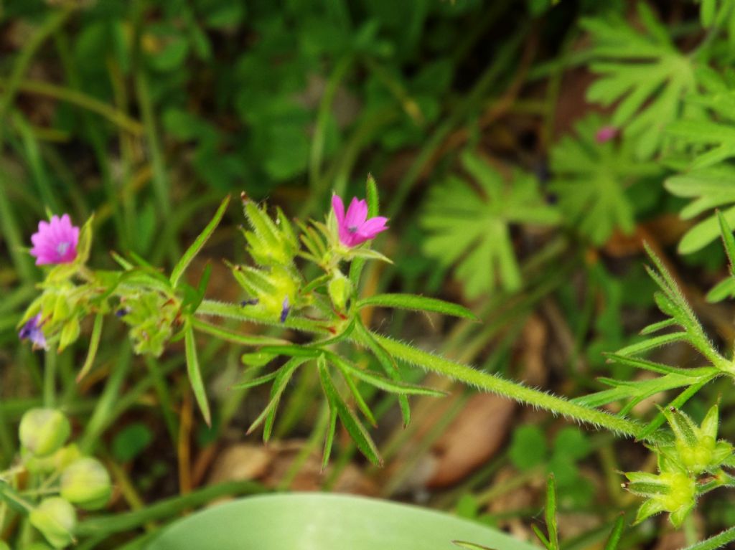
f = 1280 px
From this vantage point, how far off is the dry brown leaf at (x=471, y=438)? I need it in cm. 21.1 centimeters
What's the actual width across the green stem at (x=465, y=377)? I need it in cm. 0.2 centimeters
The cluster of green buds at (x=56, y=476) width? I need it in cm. 1.2 centimeters
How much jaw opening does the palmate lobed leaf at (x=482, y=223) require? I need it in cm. 2.1 centimeters
